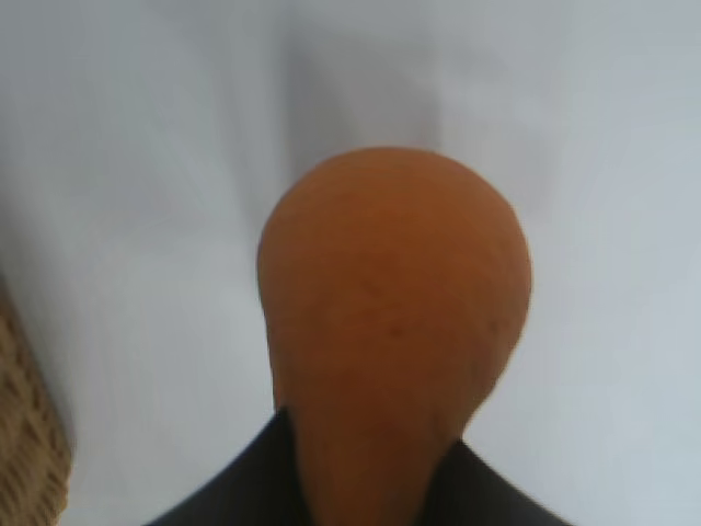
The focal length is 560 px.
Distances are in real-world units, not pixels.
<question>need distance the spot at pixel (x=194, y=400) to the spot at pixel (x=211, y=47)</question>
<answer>around 12.9 centimetres</answer>
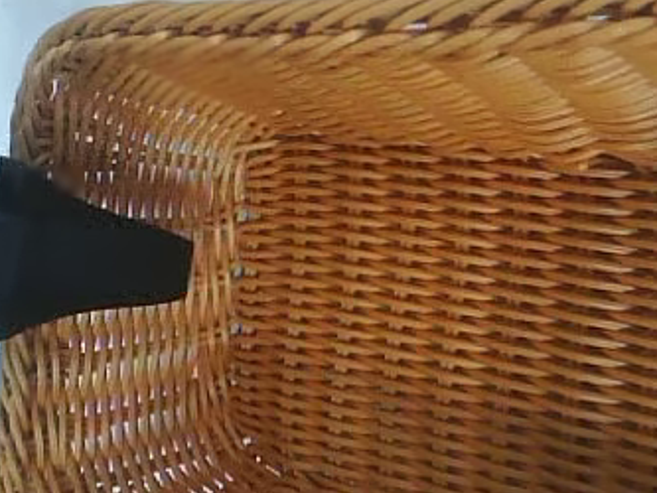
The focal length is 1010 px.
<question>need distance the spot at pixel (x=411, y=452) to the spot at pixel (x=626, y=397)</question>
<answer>around 7.5 centimetres</answer>
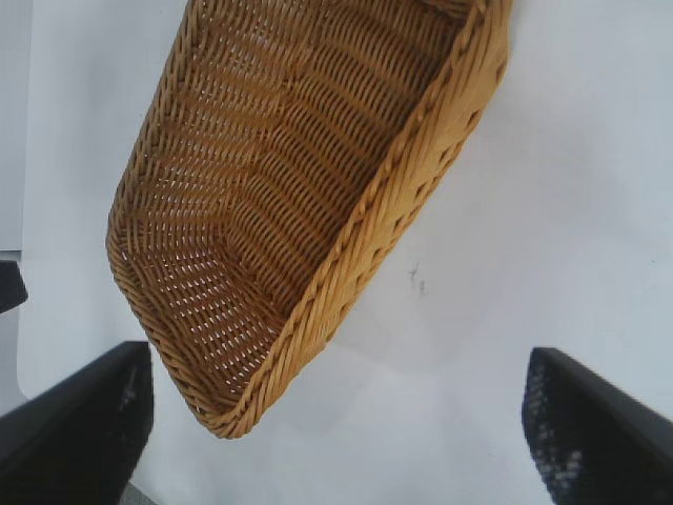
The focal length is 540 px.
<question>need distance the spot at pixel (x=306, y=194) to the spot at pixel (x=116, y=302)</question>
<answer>around 25.3 centimetres</answer>
